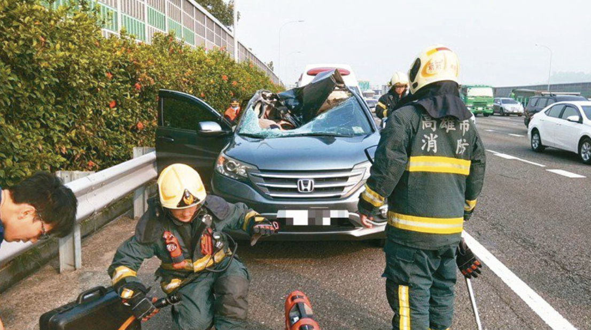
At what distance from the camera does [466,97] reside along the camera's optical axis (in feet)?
145

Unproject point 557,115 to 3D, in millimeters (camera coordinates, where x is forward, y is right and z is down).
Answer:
(15078, 7368, -1407)

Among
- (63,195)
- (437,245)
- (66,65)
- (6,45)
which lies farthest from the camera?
(66,65)

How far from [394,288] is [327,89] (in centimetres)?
425

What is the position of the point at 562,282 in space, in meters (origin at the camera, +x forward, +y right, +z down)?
(4.59, 2.29, 1.01)

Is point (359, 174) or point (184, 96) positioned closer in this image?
point (359, 174)

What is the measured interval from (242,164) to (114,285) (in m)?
2.29

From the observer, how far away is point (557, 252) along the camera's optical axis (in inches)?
216

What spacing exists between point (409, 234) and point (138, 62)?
19.0ft

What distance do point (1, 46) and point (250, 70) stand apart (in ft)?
76.6

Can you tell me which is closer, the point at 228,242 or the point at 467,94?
the point at 228,242

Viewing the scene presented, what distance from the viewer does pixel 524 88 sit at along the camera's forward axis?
73.0 metres

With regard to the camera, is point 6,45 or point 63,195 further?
point 6,45

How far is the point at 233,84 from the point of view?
16312 millimetres

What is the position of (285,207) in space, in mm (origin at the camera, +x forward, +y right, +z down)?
(4656, -91, 370)

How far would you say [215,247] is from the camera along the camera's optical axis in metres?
3.21

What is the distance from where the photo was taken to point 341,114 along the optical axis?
614 cm

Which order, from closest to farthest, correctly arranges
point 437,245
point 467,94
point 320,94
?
1. point 437,245
2. point 320,94
3. point 467,94

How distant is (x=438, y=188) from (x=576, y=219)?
205 inches

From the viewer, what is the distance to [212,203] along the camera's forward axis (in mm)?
3260

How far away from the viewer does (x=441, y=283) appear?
3010 mm

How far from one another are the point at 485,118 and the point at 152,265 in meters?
38.3

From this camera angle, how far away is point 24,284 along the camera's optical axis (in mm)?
4227
